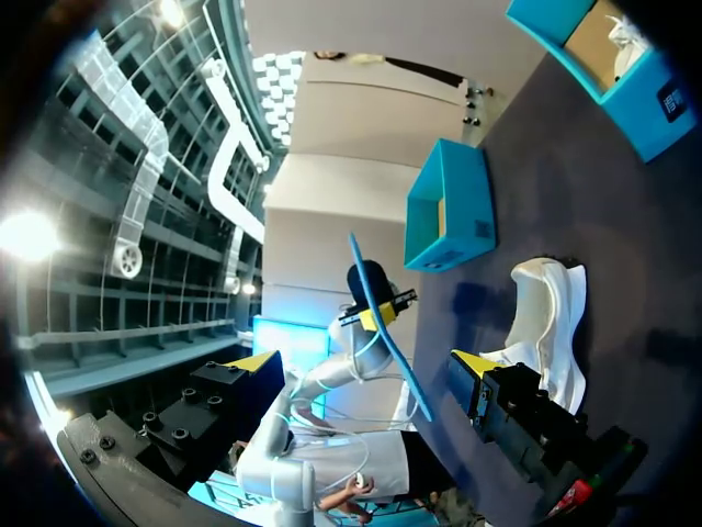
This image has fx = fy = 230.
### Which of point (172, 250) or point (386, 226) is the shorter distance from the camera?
Point (386, 226)

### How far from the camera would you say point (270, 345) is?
About 1.70m

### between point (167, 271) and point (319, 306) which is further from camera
Point (167, 271)

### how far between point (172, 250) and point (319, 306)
About 4.95m

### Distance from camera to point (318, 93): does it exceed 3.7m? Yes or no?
No

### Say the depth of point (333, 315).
About 2.07m

